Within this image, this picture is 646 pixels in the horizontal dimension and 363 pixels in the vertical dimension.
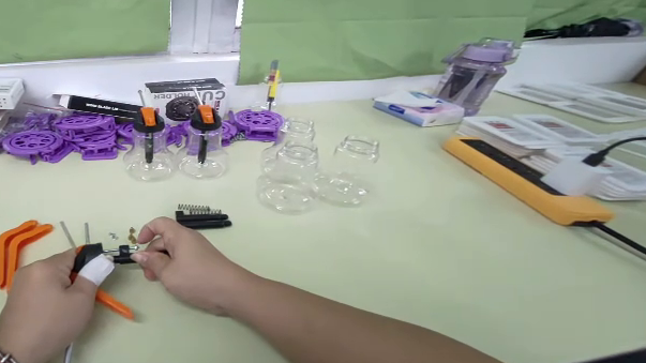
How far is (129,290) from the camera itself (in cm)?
32.3

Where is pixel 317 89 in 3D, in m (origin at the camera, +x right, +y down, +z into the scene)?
(0.001, -0.262, 0.791)

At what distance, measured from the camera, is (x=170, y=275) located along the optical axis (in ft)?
0.97

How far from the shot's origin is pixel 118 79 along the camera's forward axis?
0.53 metres

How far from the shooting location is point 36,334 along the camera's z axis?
21.9 centimetres

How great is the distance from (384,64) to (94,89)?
633mm

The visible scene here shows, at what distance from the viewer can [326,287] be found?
0.42 metres

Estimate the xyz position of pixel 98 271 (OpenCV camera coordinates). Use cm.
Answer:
(-18.7, 11.3, 28.3)

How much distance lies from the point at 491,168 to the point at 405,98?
0.28 meters

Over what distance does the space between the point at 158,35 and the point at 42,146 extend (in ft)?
1.15

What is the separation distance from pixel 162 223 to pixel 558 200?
1.679 feet

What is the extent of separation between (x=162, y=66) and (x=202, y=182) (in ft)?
1.03

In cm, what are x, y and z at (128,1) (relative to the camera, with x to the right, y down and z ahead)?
(-29.7, -40.2, 45.9)

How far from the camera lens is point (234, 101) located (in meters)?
0.70

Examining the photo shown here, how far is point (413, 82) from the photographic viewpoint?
3.015ft

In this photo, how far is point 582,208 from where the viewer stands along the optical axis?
620 millimetres

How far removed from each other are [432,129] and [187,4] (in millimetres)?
569

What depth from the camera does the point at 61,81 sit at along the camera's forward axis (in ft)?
1.54
